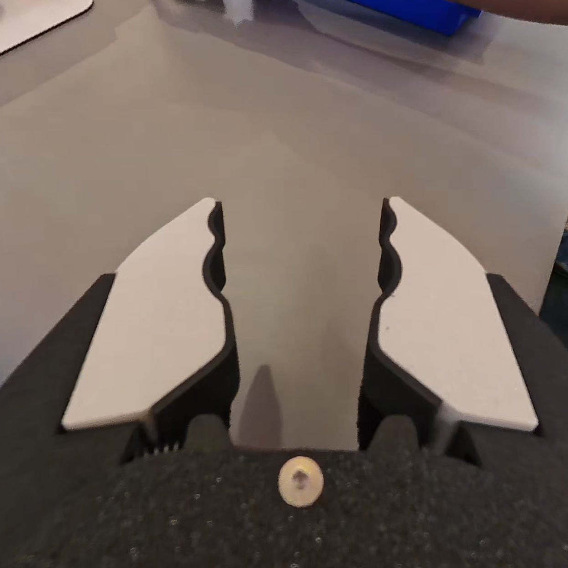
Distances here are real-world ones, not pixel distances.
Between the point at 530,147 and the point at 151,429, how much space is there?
1.057 feet

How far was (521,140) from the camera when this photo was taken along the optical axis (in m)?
0.269

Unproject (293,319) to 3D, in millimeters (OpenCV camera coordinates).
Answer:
(7, 18, 216)

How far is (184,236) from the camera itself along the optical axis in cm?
10.5

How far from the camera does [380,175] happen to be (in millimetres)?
258

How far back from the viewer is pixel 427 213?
0.243 meters

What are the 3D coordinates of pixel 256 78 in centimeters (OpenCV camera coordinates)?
(-2.4, -18.7, 30.7)

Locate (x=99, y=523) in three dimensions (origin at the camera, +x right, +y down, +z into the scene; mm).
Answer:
(-22, 28, 52)

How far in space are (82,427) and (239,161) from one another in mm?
232

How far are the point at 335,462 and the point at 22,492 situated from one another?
1.73 inches

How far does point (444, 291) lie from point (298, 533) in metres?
0.057

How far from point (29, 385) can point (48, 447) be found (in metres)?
0.014

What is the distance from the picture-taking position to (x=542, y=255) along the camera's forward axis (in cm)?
22.7

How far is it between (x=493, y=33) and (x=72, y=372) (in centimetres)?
45.7

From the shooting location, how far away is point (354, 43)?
327mm

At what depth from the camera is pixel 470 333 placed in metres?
0.075

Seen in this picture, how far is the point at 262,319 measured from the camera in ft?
0.712

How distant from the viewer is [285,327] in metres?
0.215
